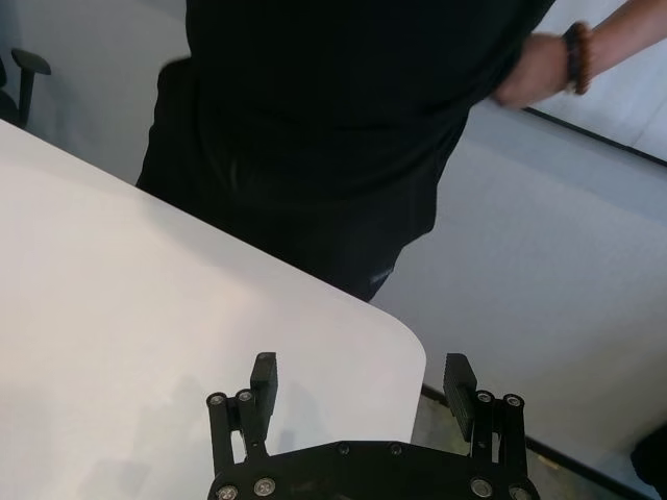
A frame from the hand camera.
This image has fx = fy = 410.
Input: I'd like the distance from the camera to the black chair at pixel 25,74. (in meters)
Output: 1.380 meters.
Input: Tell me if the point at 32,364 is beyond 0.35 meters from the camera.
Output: No.
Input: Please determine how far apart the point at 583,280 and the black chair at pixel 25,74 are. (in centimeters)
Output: 190.8 centimeters.
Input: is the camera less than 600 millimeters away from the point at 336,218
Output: Yes.
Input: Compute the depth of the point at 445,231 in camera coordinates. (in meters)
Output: 1.264 meters.
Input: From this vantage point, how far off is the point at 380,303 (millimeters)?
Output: 1424 millimeters.
